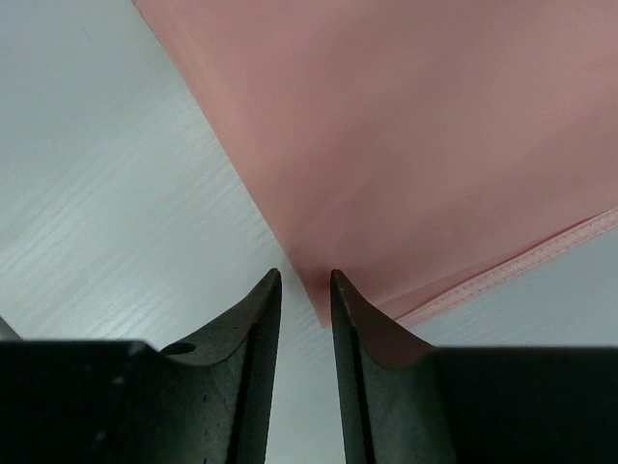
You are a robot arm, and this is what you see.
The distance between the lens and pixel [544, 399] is 3 centimetres.
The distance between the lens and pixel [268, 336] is 10 centimetres.
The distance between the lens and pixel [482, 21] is 13 centimetres.
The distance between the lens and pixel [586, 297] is 15 centimetres.
